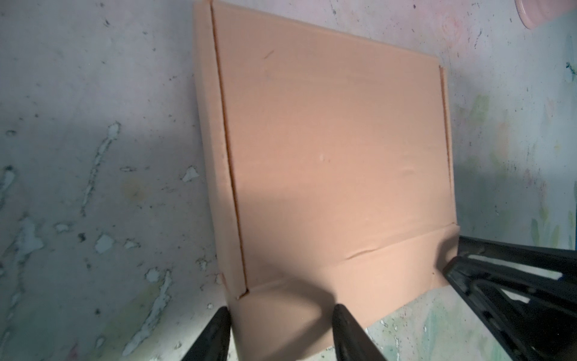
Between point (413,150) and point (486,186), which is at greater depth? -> Point (486,186)
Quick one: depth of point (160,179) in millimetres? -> 105 millimetres
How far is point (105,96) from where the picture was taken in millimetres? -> 95 millimetres
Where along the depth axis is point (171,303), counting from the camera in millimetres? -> 107 millimetres
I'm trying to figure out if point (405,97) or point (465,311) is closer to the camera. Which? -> Point (405,97)
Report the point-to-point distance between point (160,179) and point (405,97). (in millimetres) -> 144 millimetres
